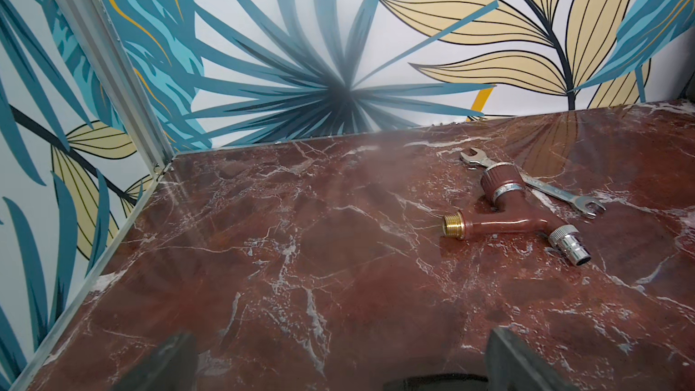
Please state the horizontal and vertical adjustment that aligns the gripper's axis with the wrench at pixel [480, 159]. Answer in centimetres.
The alignment correction needed for the wrench at pixel [480, 159] in the gripper frame is 17.5 cm right and 7.4 cm down.
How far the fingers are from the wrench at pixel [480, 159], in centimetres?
The wrench at pixel [480, 159] is 33.8 cm away.
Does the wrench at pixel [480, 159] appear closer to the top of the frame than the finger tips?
Yes.
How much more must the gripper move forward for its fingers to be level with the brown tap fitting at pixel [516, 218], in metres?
Something like 0.171 m.
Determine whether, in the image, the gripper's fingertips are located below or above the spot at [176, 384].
The gripper's fingertips appear above the spot at [176, 384] in the image.
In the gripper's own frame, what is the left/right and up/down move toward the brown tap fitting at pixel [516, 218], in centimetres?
It's 16.5 cm right and 7.9 cm down in the gripper's frame.
